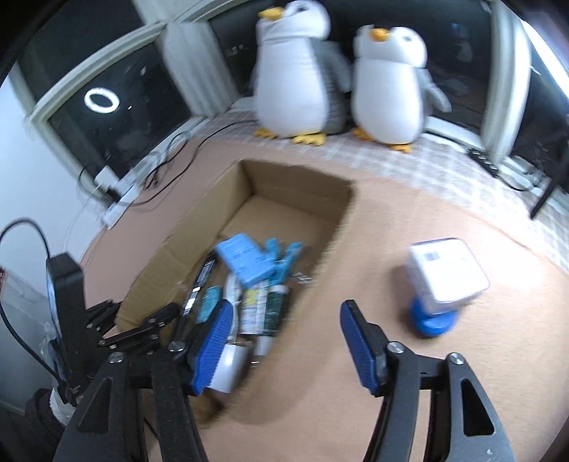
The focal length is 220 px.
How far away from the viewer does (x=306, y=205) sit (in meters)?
0.26

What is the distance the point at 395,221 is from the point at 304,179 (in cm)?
11.7

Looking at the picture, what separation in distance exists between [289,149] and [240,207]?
0.15 metres

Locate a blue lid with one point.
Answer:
(434,324)

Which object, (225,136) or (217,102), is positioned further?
(217,102)

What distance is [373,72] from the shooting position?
0.22 meters

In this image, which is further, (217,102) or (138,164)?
(217,102)

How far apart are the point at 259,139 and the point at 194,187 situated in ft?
0.52

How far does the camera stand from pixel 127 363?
0.06 metres

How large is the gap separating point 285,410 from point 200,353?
14.6 centimetres

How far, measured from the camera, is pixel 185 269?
258mm

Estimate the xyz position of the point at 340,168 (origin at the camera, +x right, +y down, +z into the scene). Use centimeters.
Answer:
(8.0, -11.5, 30.1)

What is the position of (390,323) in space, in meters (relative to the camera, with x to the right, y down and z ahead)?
(0.098, 0.072, 0.181)

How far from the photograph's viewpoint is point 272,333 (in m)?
0.18

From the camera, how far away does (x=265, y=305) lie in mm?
207

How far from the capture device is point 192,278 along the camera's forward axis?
25.9 cm

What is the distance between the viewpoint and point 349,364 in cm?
17.1

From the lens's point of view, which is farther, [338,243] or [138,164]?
[138,164]
